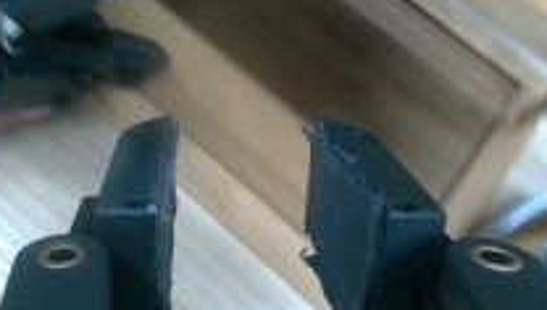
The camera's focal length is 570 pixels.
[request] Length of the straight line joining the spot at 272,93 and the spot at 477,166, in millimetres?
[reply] about 125 mm
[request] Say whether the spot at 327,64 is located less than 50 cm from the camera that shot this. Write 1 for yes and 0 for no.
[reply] 1
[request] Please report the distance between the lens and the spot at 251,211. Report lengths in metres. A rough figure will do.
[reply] about 0.29 m
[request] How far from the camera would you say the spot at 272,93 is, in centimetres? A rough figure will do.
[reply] about 33 cm
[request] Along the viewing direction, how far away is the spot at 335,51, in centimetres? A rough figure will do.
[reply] about 36 cm
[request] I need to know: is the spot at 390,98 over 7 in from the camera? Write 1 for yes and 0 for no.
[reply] 1
